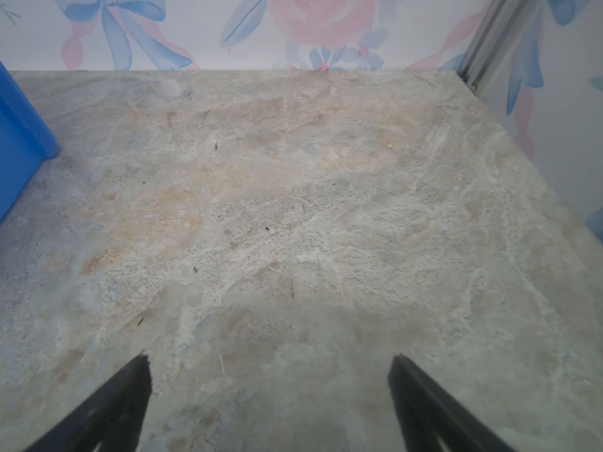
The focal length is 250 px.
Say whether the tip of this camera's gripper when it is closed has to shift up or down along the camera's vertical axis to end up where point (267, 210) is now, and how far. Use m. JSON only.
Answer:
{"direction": "up", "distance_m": 0.062}

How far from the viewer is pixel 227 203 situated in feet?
0.691

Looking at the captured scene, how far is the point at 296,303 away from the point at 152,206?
142mm

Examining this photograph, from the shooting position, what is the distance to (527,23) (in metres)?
0.345

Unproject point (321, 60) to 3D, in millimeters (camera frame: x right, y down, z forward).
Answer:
(27, -230, 380)

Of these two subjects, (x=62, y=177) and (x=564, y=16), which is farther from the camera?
(x=564, y=16)

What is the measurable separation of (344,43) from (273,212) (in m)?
0.294

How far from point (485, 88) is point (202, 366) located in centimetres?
49.8

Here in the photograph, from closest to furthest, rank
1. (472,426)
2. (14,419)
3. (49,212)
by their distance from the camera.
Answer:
1. (472,426)
2. (14,419)
3. (49,212)

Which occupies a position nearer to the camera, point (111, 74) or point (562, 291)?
point (562, 291)

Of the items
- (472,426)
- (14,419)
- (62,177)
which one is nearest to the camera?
(472,426)

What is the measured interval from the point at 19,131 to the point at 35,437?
222 mm

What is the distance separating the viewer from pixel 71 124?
0.254 metres

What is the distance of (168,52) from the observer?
346mm

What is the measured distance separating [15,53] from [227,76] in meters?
0.312

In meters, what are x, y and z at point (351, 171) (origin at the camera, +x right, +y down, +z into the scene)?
(0.045, -0.049, 0.245)

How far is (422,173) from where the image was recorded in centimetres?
25.1

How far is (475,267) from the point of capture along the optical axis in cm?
19.7

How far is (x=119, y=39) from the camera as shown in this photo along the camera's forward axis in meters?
0.326

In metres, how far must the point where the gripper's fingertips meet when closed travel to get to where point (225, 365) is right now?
0.065

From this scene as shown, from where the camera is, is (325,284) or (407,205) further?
(407,205)

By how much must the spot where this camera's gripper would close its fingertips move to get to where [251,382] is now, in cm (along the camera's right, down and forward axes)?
(-1.7, 3.2, 4.6)

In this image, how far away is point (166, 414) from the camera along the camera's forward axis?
0.127 metres

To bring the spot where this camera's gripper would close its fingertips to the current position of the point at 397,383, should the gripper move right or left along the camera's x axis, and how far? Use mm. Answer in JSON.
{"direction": "right", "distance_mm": 45}

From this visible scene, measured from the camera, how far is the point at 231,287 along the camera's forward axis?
0.170 metres

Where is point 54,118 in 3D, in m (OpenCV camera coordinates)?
(-0.281, -0.114, 0.258)
